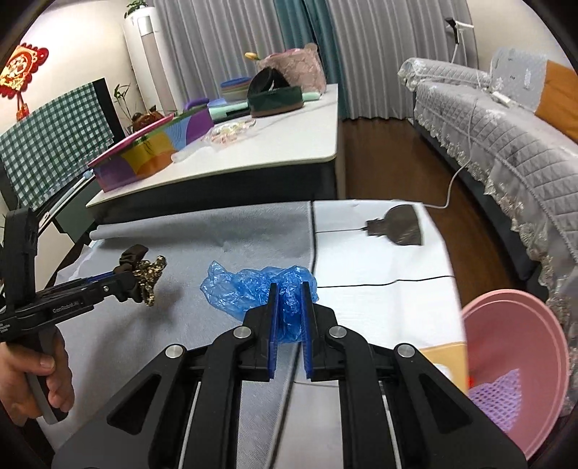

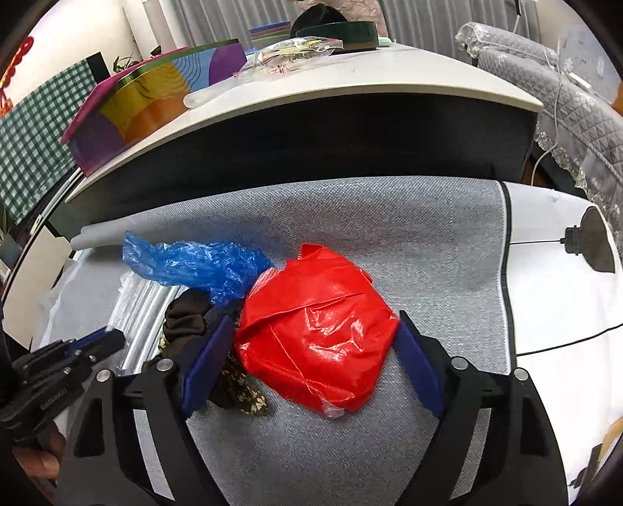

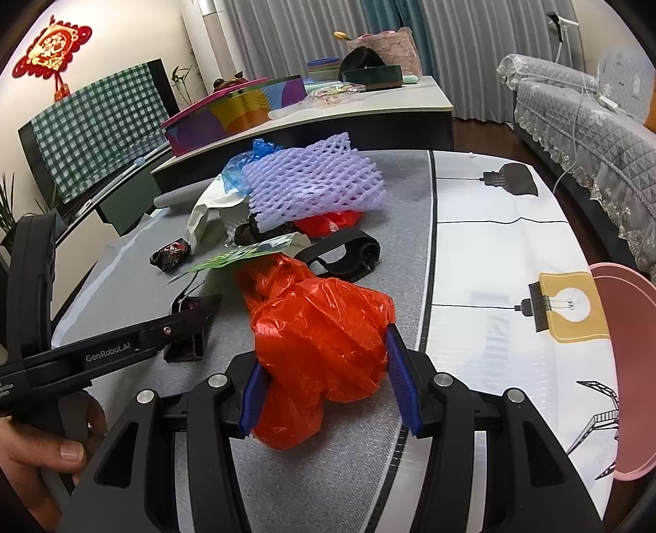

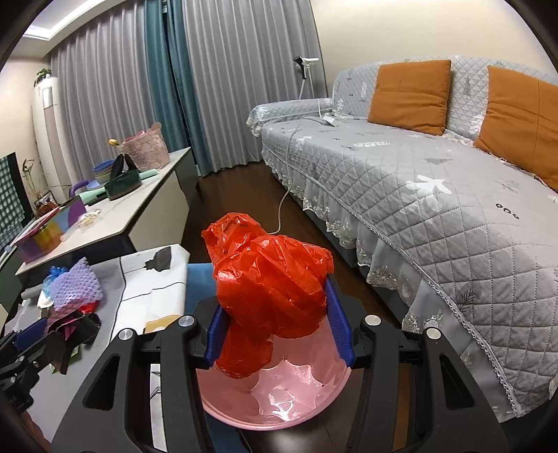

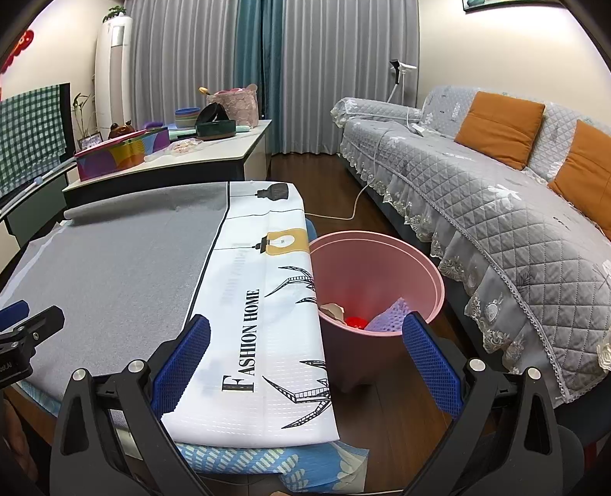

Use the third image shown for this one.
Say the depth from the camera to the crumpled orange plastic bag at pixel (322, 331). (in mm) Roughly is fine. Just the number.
97
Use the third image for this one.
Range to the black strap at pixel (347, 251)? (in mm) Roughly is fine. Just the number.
206
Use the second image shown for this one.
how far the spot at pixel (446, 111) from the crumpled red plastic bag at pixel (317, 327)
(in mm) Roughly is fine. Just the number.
122
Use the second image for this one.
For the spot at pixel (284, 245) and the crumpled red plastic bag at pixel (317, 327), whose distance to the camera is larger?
spot at pixel (284, 245)
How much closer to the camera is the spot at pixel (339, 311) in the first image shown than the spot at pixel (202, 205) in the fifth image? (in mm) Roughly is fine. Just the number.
263
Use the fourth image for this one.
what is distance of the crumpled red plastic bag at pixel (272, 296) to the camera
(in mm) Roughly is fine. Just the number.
91
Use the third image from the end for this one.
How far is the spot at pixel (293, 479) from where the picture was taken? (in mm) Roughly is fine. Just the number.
103
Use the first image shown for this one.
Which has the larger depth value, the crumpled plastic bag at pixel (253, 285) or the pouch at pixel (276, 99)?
pouch
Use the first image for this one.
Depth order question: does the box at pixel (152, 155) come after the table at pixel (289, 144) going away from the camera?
Yes.
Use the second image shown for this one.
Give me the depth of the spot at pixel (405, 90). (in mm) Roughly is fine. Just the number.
89
